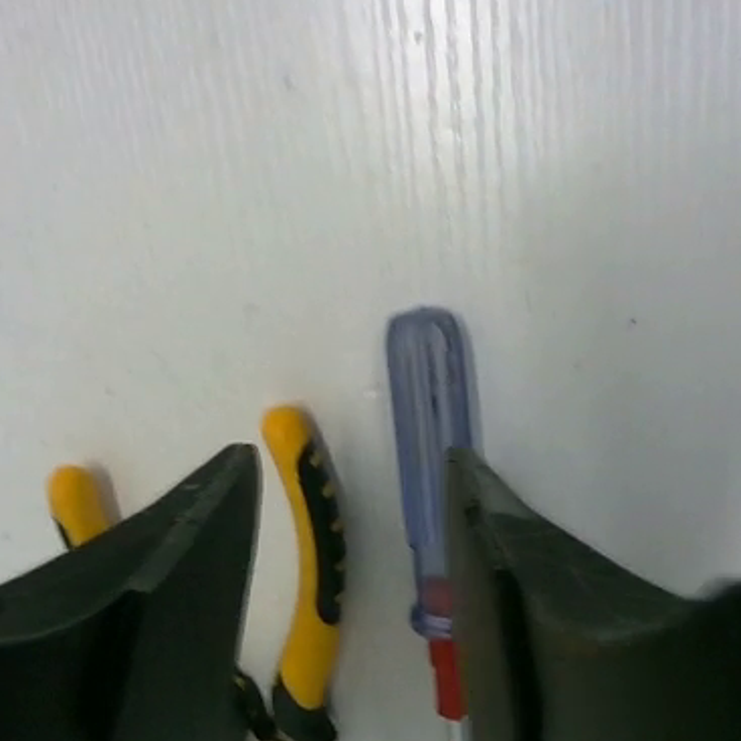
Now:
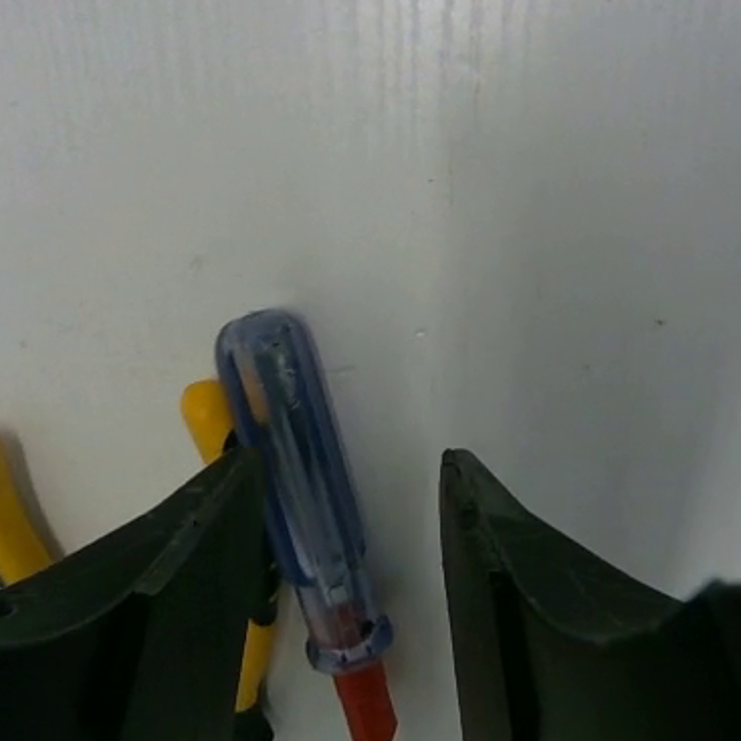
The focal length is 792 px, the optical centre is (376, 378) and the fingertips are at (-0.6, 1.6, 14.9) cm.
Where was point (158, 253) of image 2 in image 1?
[220, 306]
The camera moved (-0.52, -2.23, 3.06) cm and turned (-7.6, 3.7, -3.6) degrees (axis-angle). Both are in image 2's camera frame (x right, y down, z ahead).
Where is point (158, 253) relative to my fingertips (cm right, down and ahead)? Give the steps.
Same point in image 1: (220, 306)
Lens distortion: small
Corrected for the turn = (220, 306) rotated by (7.6, -3.7, 3.6) degrees = (170, 184)
Parallax in y = 184 - 253 = -69 px
Pixels from centre = 184 - 378 = -194 px
Depth = (focal length · move down - pixels from centre · move ahead) / parallax = (792 · (-2.23) - (-194) · 3.06) / (-69) = (-1766.16 - (-593.64)) / (-69) = -1172.52 / (-69) = 17.0 cm
Right of the camera = (x - centre x) · depth / focal length = (158 - 376) · 17.0 / 792 = -4.7 cm
Down from the camera = (y - centre y) · depth / focal length = (253 - 378) · 17.0 / 792 = -2.7 cm
From the fingertips = (right, down, depth) - fingertips = (-4.7, -2.7, 17.0) - (-0.6, 1.6, 14.9) = (-4.1, -4.3, 2.1) cm
Is that point where the fingertips would close? no
